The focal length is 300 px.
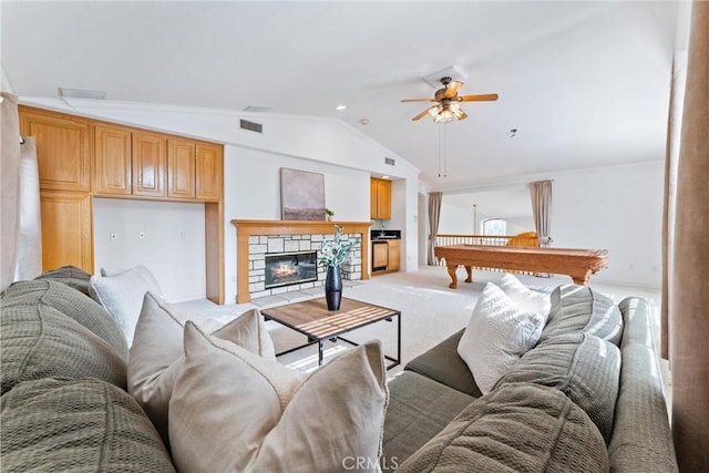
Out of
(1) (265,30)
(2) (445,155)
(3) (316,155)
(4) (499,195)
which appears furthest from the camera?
(4) (499,195)

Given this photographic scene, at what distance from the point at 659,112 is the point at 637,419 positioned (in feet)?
17.5

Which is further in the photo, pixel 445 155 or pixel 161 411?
pixel 445 155

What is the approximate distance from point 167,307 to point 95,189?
11.1ft

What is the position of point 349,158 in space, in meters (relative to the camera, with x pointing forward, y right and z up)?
(5.93, -0.10, 1.52)

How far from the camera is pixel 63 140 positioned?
3.25m

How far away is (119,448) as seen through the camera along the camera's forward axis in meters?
0.48

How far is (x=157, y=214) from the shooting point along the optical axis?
425cm

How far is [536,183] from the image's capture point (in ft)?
21.9

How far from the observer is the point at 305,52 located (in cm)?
298

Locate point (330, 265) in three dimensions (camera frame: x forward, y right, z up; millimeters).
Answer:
(2523, -199, -241)

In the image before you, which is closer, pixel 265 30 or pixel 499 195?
pixel 265 30

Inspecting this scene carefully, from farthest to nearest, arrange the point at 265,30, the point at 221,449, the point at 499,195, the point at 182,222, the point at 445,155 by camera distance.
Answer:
the point at 499,195, the point at 445,155, the point at 182,222, the point at 265,30, the point at 221,449

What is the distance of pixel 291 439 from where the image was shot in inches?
20.1

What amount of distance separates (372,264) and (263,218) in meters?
2.92

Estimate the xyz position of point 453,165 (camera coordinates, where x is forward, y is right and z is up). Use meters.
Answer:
(6.85, 2.25, 1.61)

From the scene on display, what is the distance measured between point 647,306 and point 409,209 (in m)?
5.91

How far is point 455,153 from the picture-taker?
6.23 metres

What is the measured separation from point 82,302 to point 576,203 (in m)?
7.63

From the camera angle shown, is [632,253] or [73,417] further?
[632,253]

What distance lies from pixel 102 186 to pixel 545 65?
5.24m

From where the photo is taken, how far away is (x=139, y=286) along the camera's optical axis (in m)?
1.99

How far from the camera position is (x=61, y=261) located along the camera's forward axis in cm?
325
